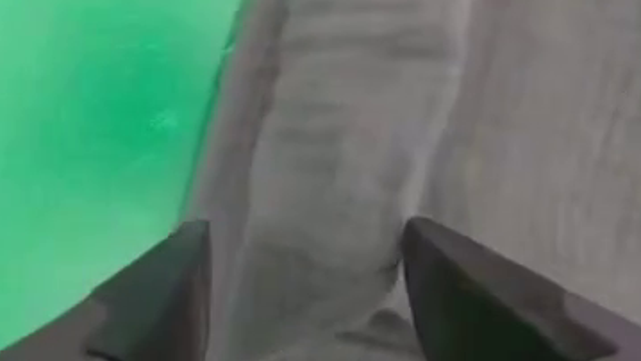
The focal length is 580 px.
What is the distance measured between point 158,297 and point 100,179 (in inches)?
3.84

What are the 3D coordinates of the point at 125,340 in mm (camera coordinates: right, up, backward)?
(-21, -17, -60)

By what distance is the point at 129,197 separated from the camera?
6.36 inches

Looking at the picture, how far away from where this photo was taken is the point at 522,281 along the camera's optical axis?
3.20 inches

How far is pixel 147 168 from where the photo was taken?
6.26 inches

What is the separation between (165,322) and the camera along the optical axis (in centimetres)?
6.6

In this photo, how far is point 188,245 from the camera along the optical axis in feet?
0.291

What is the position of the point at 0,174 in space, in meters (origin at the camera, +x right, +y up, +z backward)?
(-0.090, 0.002, -0.153)

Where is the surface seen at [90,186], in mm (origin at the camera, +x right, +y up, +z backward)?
(-65, -2, -158)

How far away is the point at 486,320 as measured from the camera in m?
0.080

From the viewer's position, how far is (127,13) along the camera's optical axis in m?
0.151

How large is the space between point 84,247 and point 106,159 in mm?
27

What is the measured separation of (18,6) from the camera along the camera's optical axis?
0.146 m

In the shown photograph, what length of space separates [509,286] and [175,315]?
43 mm

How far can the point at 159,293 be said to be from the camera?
7.2 cm
